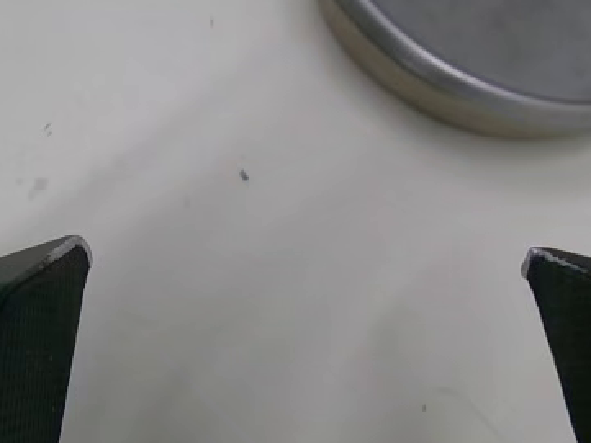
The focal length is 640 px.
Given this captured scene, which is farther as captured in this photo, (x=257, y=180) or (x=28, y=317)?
(x=257, y=180)

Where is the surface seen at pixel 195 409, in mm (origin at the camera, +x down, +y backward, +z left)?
(42, -140, 22)

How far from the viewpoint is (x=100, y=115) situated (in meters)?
0.160

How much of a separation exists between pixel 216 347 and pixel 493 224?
0.078 meters

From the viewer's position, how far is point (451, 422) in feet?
0.484

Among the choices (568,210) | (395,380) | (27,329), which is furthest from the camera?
(568,210)

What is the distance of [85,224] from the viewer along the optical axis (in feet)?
0.492

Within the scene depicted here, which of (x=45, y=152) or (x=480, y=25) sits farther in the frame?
(x=480, y=25)

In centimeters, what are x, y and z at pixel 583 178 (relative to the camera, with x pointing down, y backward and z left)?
(-1.2, -17.7, -7.8)

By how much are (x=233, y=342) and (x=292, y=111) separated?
63 millimetres

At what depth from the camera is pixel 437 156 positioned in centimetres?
17.2

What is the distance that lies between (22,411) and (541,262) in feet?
0.257

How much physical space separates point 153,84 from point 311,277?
0.065 m

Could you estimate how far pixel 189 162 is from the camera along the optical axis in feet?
0.525

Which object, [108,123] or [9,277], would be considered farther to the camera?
[108,123]

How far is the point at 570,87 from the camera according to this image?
188 millimetres

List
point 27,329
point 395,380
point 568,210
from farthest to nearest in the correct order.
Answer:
1. point 568,210
2. point 395,380
3. point 27,329

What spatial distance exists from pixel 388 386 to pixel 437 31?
10.0 cm

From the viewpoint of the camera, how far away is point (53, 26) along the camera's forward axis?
165 millimetres

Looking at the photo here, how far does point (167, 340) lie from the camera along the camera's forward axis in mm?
144

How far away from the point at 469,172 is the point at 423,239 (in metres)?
0.024

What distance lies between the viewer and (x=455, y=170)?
17.2 centimetres

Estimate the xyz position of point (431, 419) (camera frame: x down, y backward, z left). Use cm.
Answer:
(4.5, -14.7, -3.1)
